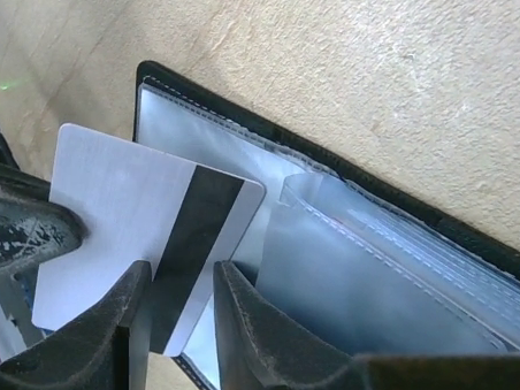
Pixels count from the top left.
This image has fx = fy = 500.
Q: Determine the axial distance between the fingertips and the thin credit card.
A: Approx. 0.8 centimetres.
Q: Which way, and how far, should the hand shift sideways to be centered on the thin credit card?
A: Something like 0.4 centimetres to the left.
